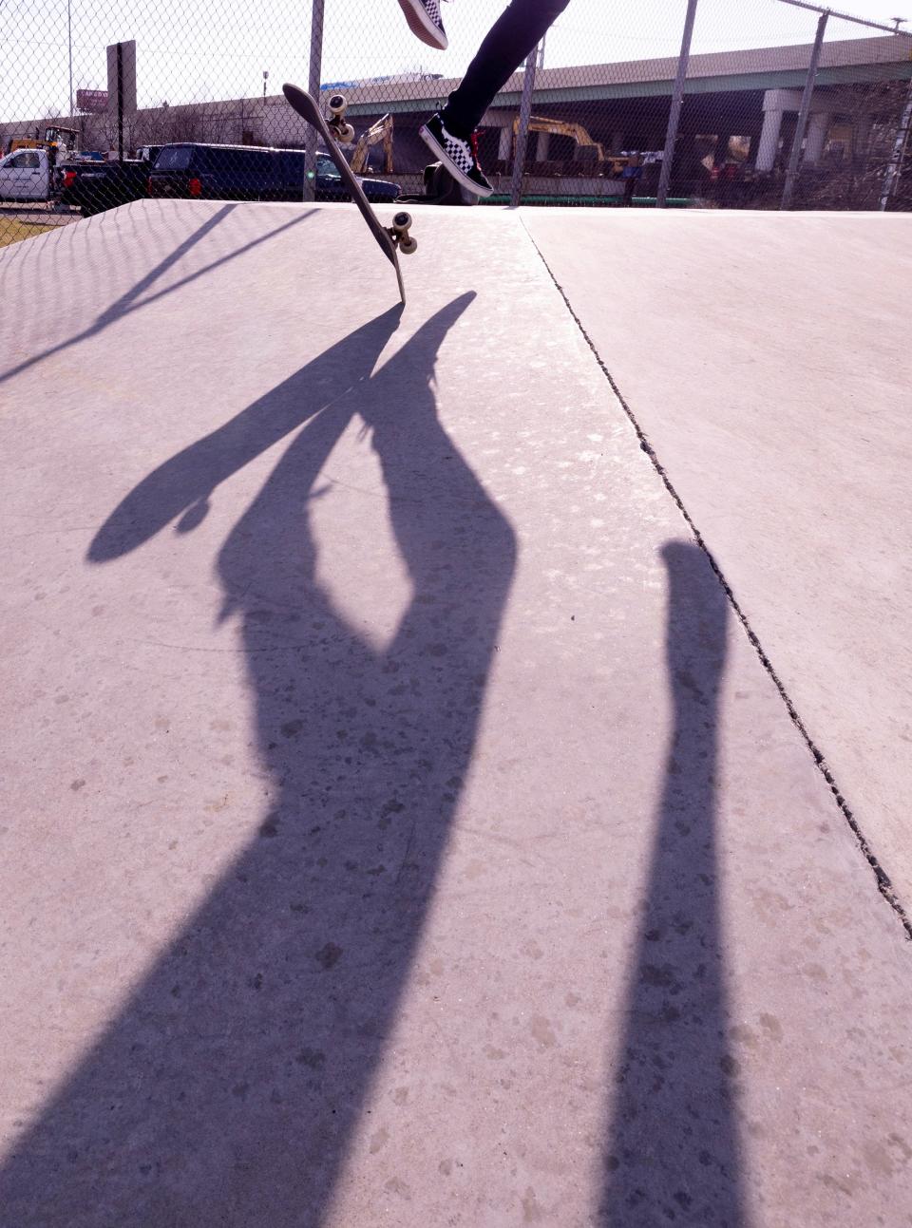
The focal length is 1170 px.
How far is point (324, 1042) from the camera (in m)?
2.029
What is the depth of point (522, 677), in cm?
230.9
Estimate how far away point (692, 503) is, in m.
2.553
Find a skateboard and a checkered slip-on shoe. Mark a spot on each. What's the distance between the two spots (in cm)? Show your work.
Skateboard: pixel (346, 133), depth: about 362.3 cm
Checkered slip-on shoe: pixel (456, 156), depth: about 351.5 cm
Offset in the image plane: about 36.2 cm
Depth offset = 362.3 - 351.5 = 10.8 cm
Total distance = sqrt(offset in the image plane^2 + depth offset^2) = sqrt(36.2^2 + 10.8^2) = 37.8 cm
